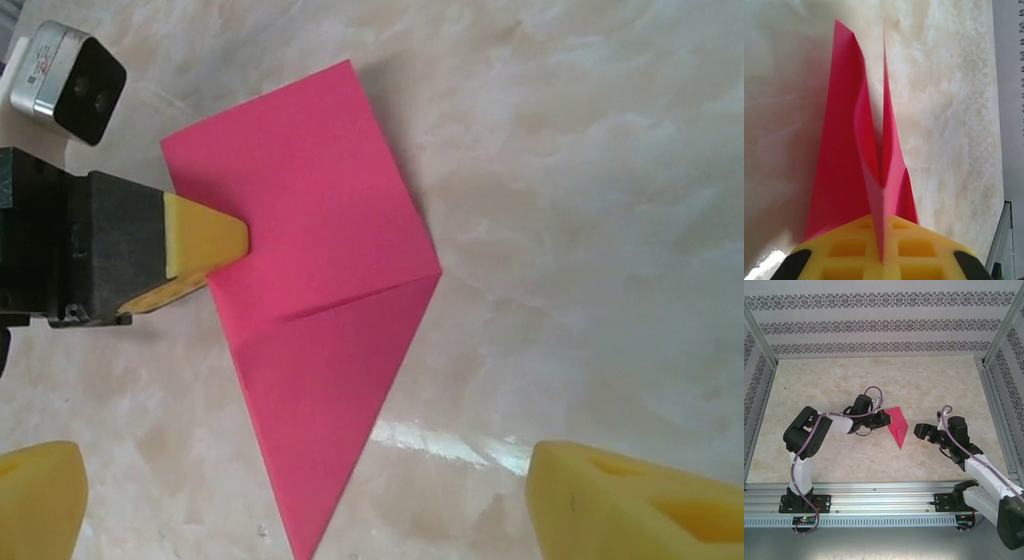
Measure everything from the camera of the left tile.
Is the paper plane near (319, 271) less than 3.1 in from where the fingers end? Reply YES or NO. NO.
